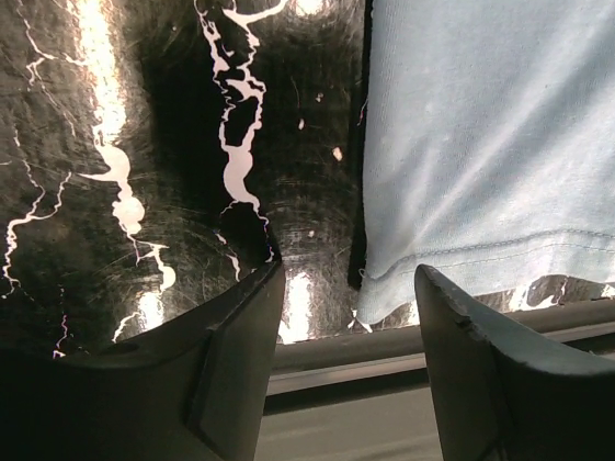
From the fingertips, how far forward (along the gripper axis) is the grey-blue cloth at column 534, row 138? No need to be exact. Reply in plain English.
Only counting the approach direction, the grey-blue cloth at column 534, row 138 is forward of the fingertip plane by 0.04 m.
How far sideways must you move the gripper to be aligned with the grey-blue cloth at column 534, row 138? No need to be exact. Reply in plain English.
The TCP must translate sideways to align with the grey-blue cloth at column 534, row 138, by 0.07 m to the right.
